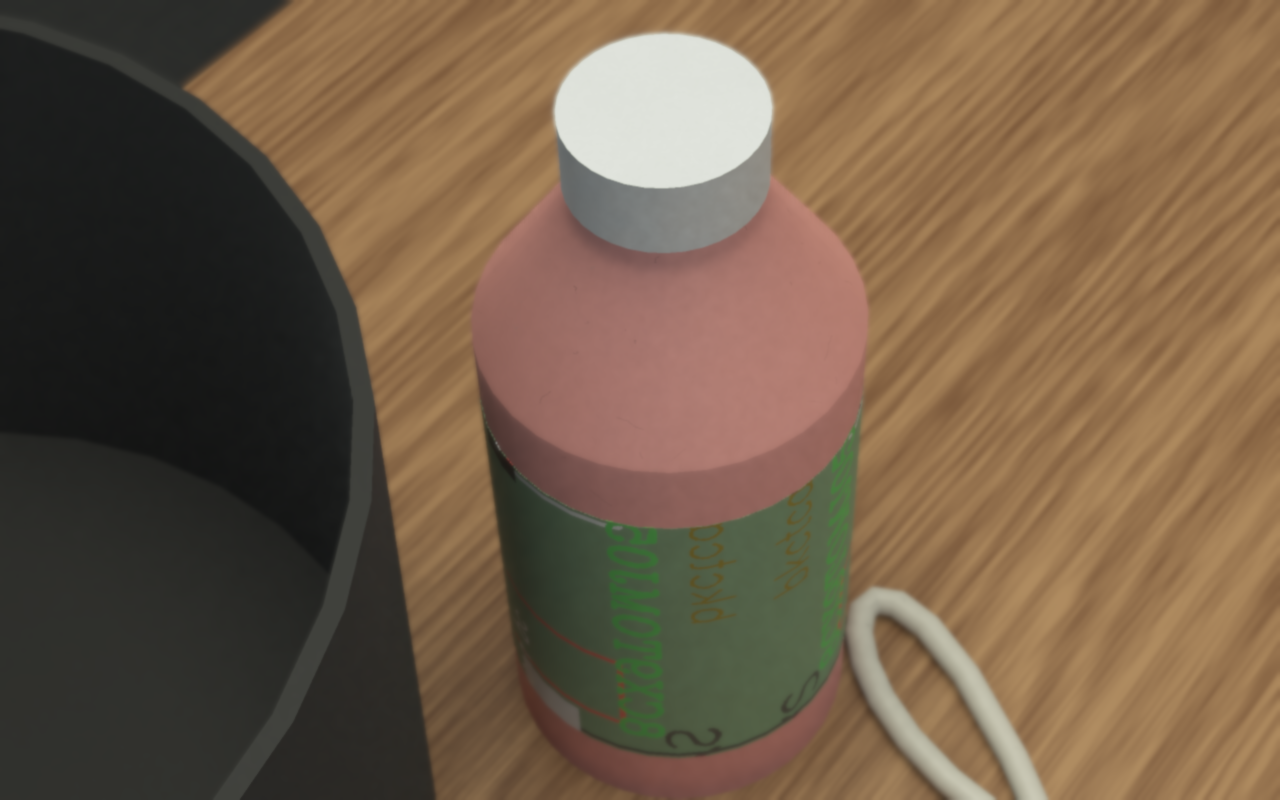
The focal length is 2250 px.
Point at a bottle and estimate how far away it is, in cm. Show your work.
Location: (672, 429)
Edges: (480, 403), (860, 428)
Apparent size = sqrt((860 - 480)^2 + (428 - 403)^2) = 381 px
True size: about 5.9 cm
Depth = focal length * true size / apparent size = 2250 * 5.9 / 381 = 34.8 cm
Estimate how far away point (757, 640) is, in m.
0.37
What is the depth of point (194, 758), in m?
0.41
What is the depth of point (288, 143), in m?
0.51
